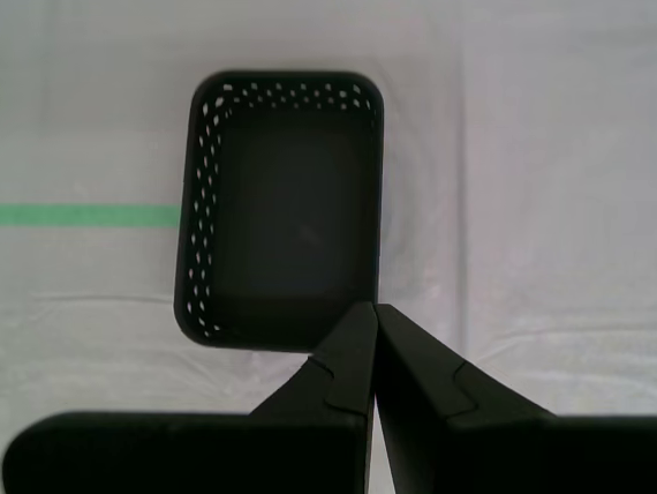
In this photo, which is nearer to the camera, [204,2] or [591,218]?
[591,218]

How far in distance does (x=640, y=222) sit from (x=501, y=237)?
0.344 ft

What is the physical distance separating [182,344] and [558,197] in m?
0.315

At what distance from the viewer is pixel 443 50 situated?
359 millimetres

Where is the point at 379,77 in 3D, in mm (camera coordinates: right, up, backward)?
(42, 137, -362)

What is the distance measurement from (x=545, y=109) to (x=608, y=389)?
0.217m

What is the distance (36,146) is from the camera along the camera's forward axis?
0.383 metres

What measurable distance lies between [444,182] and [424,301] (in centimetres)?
9.4

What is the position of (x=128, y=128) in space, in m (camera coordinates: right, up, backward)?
(-0.168, 0.100, -0.377)

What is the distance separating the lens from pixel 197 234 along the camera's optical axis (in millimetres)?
325

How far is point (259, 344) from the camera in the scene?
0.300 metres

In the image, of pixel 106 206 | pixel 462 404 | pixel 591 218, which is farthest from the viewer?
pixel 106 206

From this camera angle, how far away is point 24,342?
368 millimetres

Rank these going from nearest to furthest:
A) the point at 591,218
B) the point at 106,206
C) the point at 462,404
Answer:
the point at 462,404 < the point at 591,218 < the point at 106,206

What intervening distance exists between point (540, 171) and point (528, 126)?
37 millimetres

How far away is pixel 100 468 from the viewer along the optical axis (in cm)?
3.6

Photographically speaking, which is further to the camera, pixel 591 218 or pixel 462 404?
pixel 591 218

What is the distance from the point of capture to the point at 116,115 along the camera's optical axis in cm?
37.9

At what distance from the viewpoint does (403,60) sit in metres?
0.361

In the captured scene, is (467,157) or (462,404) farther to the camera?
(467,157)

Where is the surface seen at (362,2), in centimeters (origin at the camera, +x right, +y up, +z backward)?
(2.8, 20.3, -36.8)

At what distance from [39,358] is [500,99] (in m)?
0.426

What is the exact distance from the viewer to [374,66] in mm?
363
